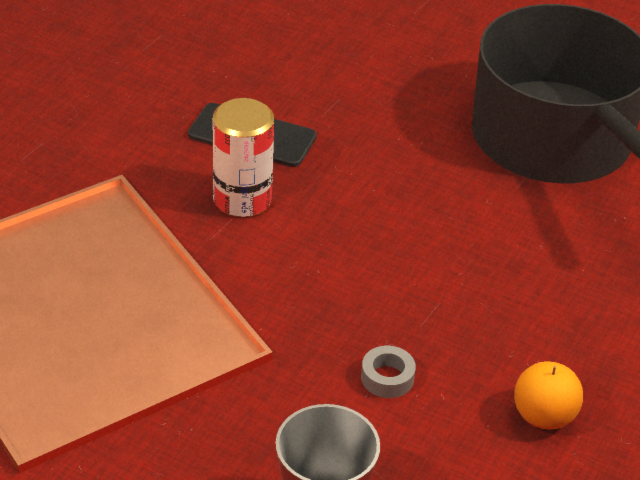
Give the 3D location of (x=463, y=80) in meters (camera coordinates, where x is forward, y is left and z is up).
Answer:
(1.906, -0.179, 0.199)

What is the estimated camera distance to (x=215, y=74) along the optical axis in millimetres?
1893

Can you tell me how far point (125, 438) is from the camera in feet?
4.796

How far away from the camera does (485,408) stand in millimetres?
1509

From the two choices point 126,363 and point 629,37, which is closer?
point 126,363

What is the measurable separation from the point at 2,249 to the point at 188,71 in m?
0.379

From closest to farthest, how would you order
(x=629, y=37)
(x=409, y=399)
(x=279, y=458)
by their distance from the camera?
(x=279, y=458) → (x=409, y=399) → (x=629, y=37)

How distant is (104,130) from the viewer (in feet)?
5.916

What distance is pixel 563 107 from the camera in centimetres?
169.1

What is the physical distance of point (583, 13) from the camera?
72.17 inches

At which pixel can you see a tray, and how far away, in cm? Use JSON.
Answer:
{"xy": [104, 322], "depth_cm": 156.9}

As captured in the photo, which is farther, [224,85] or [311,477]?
[224,85]

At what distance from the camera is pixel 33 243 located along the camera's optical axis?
5.417ft

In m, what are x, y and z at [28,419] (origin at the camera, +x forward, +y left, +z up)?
(1.470, 0.280, -0.173)

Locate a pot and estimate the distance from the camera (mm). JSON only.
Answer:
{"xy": [559, 72], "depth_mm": 1895}

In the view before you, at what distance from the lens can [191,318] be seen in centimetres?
157.9

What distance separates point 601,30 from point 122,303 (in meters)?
0.675

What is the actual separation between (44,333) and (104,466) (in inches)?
7.24

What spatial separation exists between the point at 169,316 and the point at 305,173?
0.908ft
